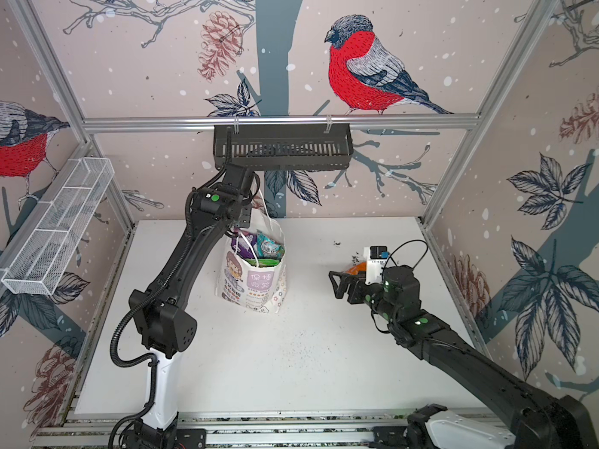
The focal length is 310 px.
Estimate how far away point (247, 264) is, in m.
0.781
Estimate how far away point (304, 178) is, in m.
1.137
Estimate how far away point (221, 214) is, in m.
0.578
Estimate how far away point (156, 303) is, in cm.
58.4
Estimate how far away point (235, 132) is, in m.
0.937
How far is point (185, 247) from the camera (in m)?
0.557
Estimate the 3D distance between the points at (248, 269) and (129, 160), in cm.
61.2
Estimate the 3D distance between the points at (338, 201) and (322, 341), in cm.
55.6
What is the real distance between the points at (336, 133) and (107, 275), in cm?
92.3
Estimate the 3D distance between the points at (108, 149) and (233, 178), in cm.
59.3
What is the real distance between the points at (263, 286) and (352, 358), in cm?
33.6
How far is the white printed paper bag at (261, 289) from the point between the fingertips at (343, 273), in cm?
22.6
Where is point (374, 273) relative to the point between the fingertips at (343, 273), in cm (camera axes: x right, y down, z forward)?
4.4, -0.6, -10.2
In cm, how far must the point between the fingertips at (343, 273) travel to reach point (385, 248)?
14.3
